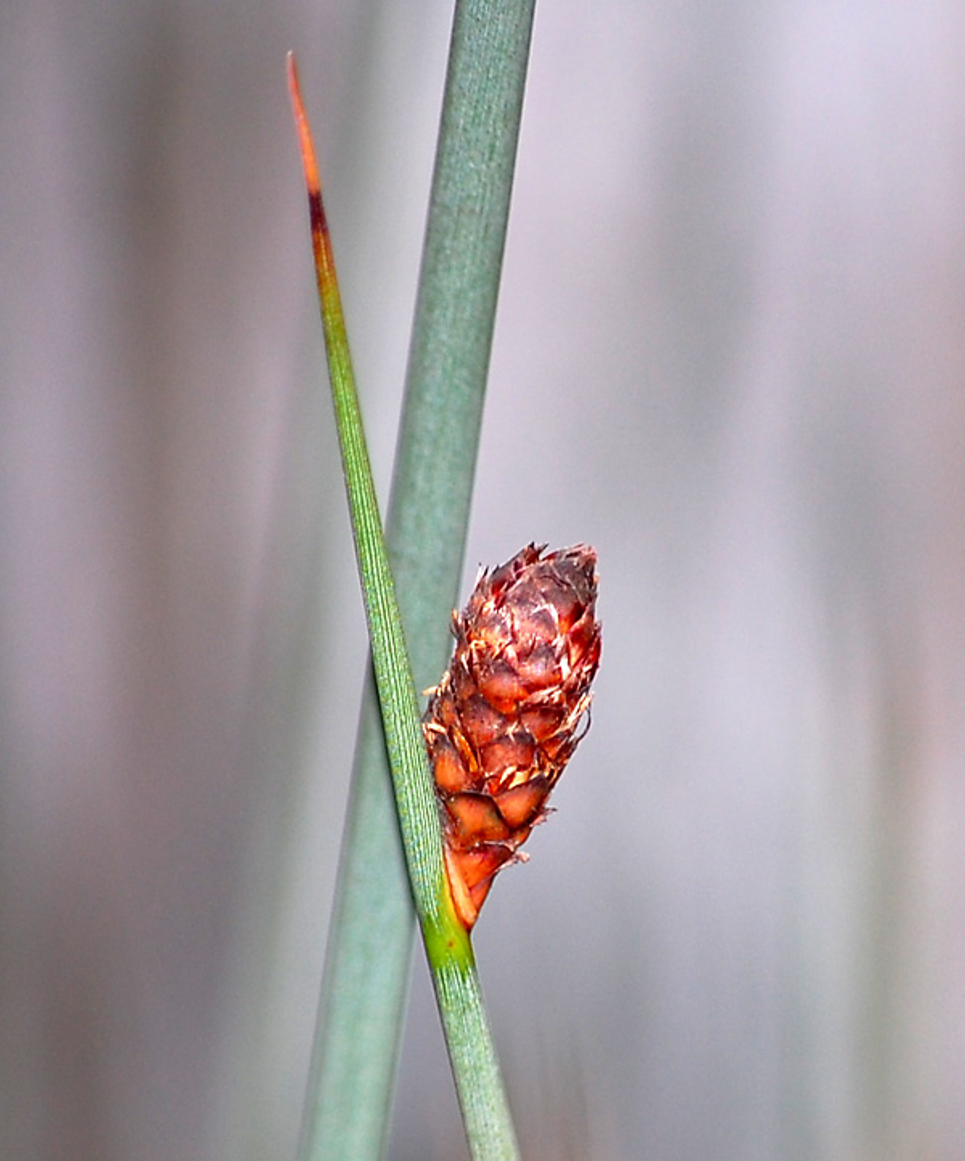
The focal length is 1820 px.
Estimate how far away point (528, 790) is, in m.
0.07
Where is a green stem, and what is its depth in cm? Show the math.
Position in the image: (402, 738)
Endpoints: (290, 71), (483, 1156)
Size in the image = sqrt((483 - 290)**2 + (1156 - 71)**2) = 1102 px
Real size ~ 4.1 cm
Distance from the camera = focal length * real size / size in the image = 1820 * 4.1 / 1102 = 6.8 cm
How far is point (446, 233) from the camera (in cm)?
7.2
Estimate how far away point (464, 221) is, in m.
0.07
